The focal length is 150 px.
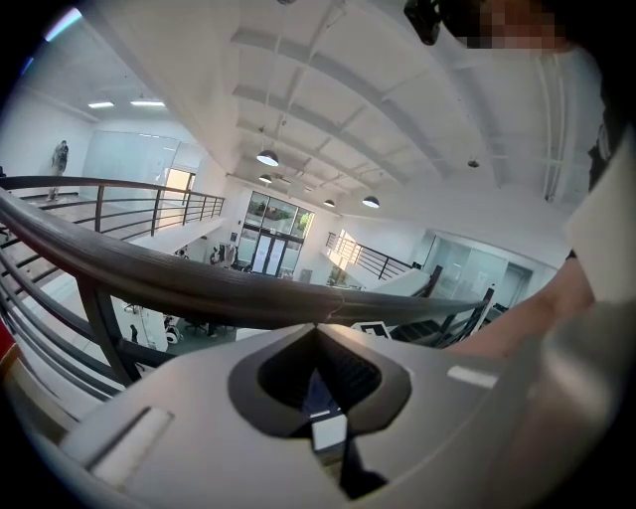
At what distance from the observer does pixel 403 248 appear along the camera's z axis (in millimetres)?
4364

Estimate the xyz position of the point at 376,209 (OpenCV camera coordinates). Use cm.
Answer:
(216.7, -167.9, 518.9)

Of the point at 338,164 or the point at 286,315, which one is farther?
the point at 338,164

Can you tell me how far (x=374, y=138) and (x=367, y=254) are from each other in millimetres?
3789

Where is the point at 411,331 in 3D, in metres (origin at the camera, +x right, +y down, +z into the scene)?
(1.959, 1.573, 2.630)

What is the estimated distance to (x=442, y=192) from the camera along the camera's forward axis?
310.9 centimetres

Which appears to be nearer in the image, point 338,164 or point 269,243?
point 338,164

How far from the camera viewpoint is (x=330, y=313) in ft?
0.745

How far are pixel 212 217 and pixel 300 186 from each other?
3.755 meters

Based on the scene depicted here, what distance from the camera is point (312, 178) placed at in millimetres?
6376

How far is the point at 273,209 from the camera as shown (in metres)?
7.211

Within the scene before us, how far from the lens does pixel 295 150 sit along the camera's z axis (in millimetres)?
4625

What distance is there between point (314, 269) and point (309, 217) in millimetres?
2970

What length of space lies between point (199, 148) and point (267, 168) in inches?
129.70

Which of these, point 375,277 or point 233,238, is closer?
point 375,277

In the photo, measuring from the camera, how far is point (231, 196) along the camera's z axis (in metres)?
6.231

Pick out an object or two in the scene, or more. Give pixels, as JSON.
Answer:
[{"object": "rail", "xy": [189, 284]}]

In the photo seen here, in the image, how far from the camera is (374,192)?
17.570ft
